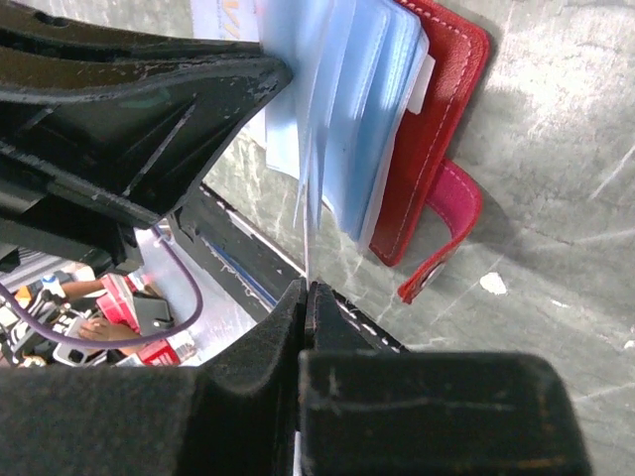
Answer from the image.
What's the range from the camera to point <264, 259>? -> ~315 millimetres
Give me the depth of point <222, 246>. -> ~370 millimetres
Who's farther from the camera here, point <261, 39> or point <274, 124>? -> point <274, 124>
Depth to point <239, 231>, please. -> ~330 millimetres
